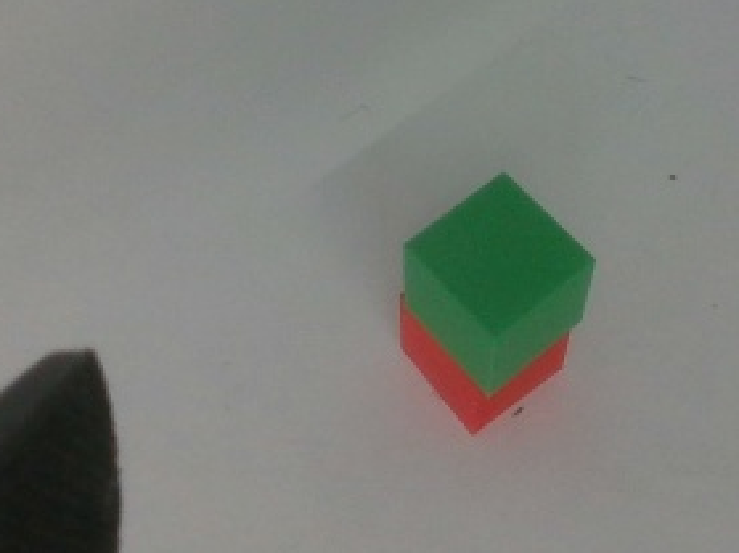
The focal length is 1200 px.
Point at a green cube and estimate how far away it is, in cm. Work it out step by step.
Pixel: (496, 265)
Endpoints: (440, 217), (552, 340)
Apparent size = sqrt((552 - 440)^2 + (340 - 217)^2) = 166 px
Physical size: about 6.4 cm
Distance = focal length * physical size / apparent size = 1200 * 6.4 / 166 = 46.3 cm
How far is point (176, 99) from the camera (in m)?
0.62
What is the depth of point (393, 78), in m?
0.63
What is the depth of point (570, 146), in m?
0.60
